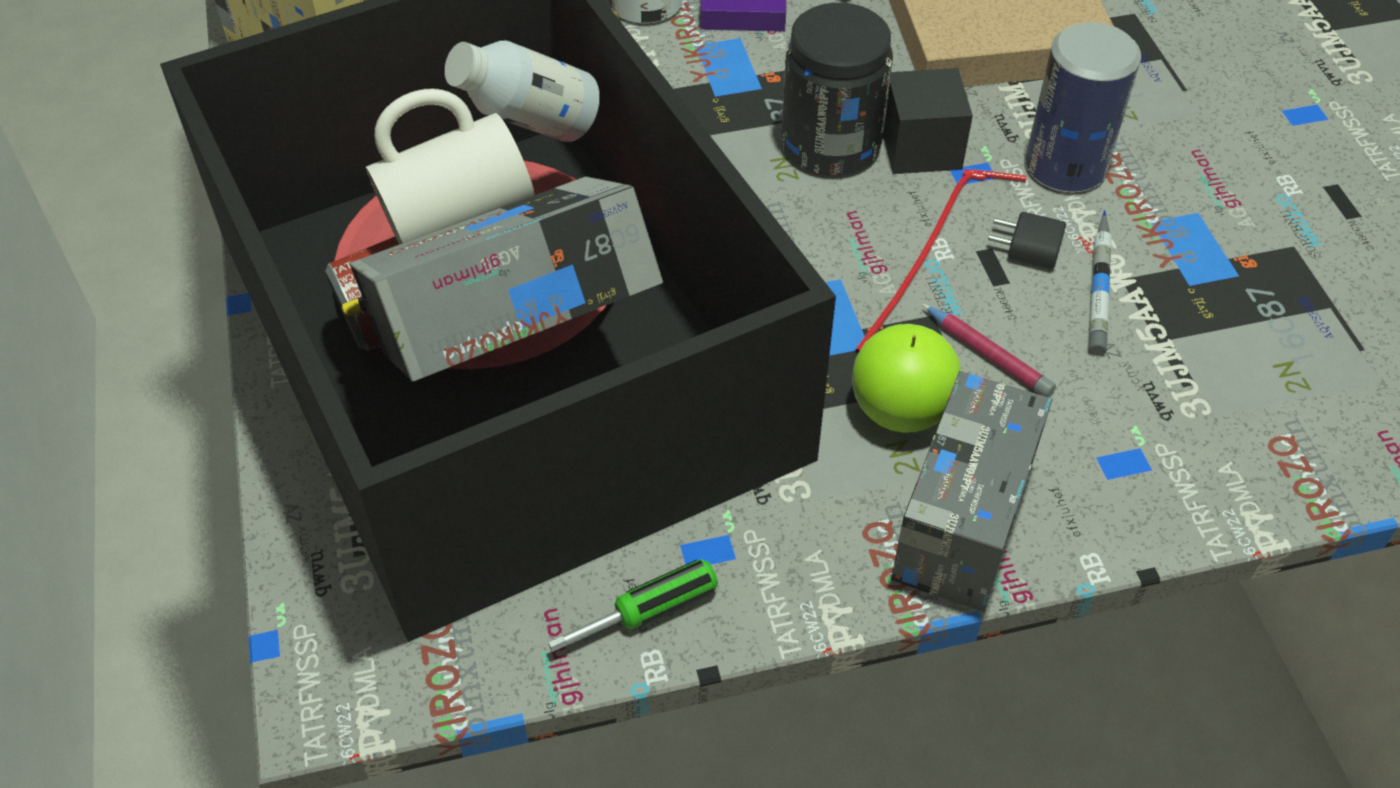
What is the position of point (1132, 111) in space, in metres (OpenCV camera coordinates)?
(0.363, -0.237, 1.236)

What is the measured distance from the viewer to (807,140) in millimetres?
1160

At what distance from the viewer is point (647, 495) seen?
36.97 inches

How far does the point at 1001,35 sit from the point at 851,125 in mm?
197

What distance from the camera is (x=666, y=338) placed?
107.8 cm

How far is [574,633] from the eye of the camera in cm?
91.4

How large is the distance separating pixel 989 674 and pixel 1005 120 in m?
0.784

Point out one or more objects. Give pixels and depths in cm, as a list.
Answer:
- box [970, 490]: 90.7 cm
- charger [1033, 239]: 111.4 cm

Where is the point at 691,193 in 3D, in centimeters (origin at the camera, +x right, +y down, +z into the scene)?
(-0.6, -13.7, 100.7)

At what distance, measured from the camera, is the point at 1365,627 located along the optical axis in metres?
1.590

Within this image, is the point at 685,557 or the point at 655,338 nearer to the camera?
the point at 685,557

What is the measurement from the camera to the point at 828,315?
2.923 feet

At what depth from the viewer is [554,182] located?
1.155 metres

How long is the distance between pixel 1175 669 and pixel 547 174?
105.1 centimetres

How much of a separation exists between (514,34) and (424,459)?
44.6cm

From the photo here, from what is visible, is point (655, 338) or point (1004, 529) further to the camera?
point (655, 338)

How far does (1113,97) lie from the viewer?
1096 mm

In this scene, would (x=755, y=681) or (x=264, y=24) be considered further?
(x=264, y=24)
